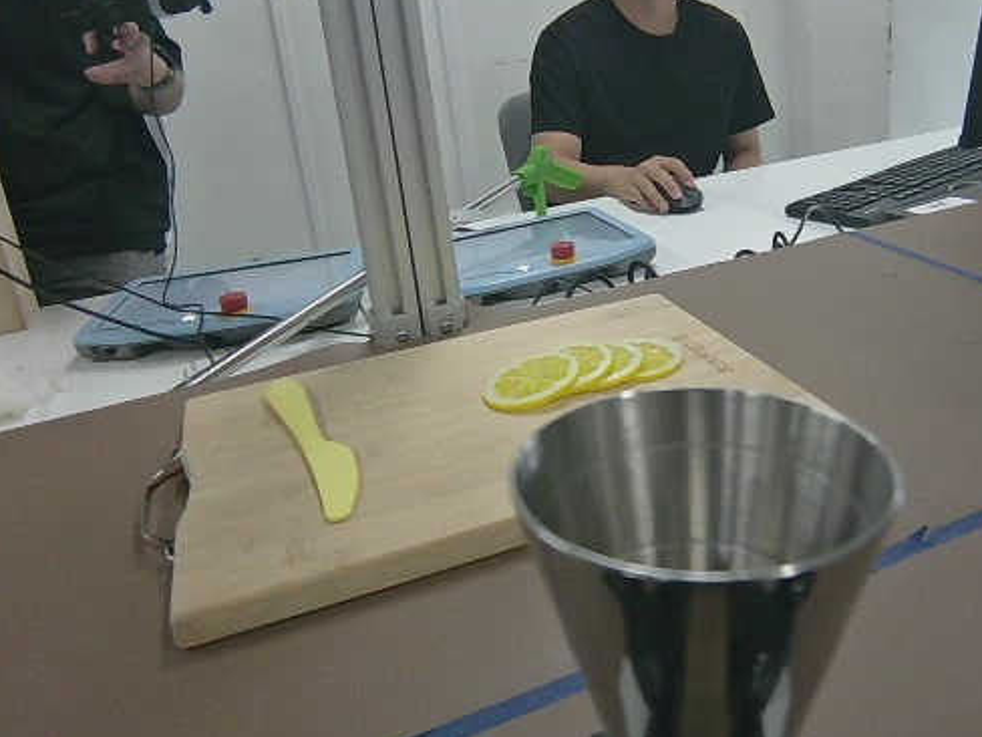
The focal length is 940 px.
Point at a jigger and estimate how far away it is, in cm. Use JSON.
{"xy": [747, 597], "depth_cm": 18.0}
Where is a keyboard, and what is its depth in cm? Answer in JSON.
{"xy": [952, 168], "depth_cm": 140.1}
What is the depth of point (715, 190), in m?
1.484
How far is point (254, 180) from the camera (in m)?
2.428
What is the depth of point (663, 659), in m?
0.188
